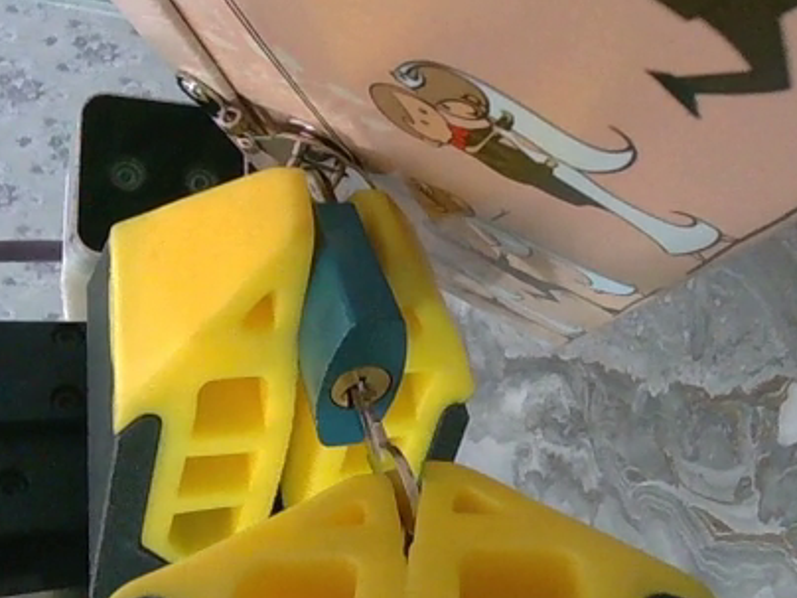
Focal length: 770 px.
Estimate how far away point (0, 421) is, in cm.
14.8
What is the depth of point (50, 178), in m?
0.78
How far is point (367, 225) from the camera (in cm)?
11.0
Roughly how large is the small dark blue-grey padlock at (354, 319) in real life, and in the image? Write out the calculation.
True size ≈ 3.3 cm
Endpoints: (354, 208), (354, 443)
Apparent size = 443 - 208 = 235 px
